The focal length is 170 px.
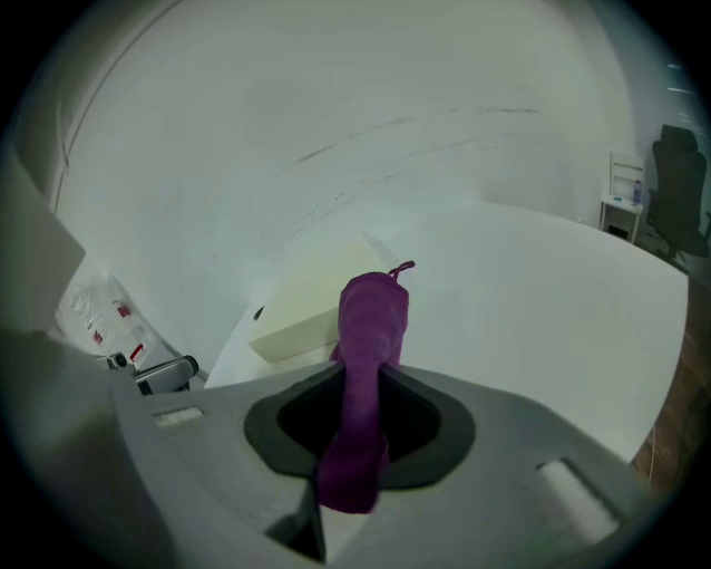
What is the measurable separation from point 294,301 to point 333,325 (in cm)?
10.4

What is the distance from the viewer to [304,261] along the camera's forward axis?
501 millimetres

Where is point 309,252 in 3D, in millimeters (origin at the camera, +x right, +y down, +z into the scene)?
(-142, -97, 501)

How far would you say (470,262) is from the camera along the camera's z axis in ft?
0.871

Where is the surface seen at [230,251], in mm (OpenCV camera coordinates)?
(-402, -104, 463)

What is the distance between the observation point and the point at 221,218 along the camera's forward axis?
41.1 centimetres

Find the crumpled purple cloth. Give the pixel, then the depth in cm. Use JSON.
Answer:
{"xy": [372, 318], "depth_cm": 11.0}

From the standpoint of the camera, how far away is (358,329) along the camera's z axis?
0.353 feet

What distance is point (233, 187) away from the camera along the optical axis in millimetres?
379

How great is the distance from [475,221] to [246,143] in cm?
65.4

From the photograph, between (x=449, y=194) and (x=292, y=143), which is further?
(x=449, y=194)

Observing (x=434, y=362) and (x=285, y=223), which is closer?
(x=434, y=362)

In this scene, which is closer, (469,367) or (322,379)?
(322,379)

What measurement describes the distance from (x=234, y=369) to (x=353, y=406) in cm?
34.1

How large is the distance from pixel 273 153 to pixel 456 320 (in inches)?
21.77

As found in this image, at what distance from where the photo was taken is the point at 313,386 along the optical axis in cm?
7.4

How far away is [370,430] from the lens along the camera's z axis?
8.6 centimetres

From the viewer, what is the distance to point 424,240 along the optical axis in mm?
399
